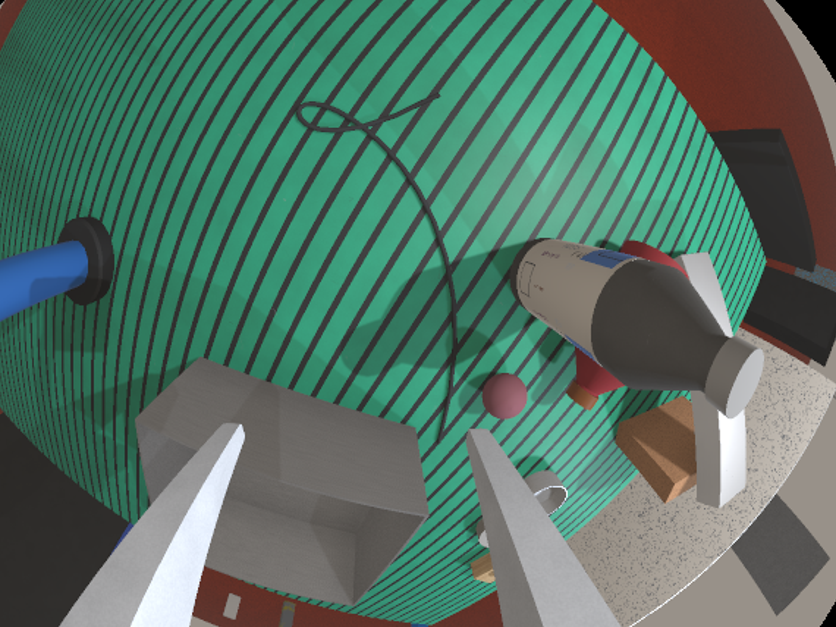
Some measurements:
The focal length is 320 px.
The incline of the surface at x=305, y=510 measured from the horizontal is 0 degrees.
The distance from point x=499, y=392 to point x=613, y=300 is 140 millimeters.
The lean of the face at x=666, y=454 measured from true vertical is 0 degrees.
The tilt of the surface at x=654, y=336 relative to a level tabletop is 63 degrees.
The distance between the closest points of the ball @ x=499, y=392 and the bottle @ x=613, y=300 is 53 millimeters.
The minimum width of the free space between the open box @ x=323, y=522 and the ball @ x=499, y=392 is 66 millimeters.
